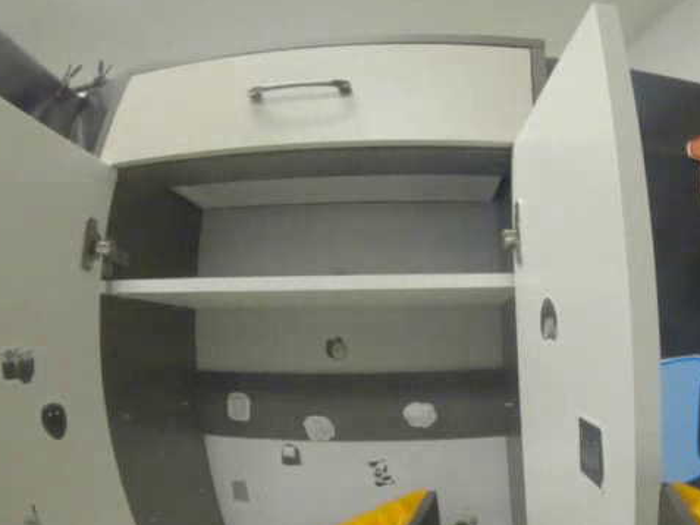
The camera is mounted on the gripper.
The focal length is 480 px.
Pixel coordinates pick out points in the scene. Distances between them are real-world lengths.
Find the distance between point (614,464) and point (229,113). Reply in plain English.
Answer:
Roughly 51 cm.
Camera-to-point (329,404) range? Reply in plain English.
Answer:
Roughly 70 cm from the viewpoint.
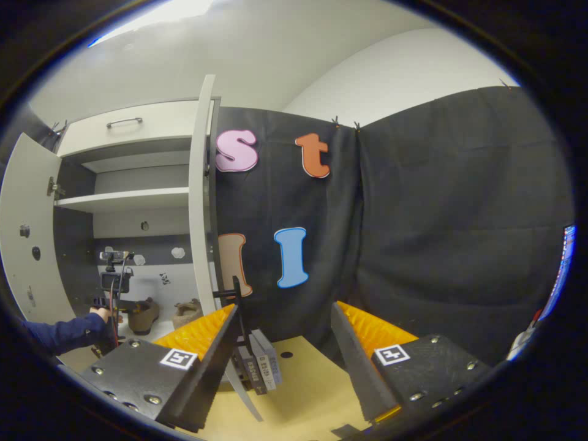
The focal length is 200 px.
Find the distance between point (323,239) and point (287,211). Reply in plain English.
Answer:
Roughly 23 cm.
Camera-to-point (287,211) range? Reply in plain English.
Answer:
Roughly 86 cm from the viewpoint.
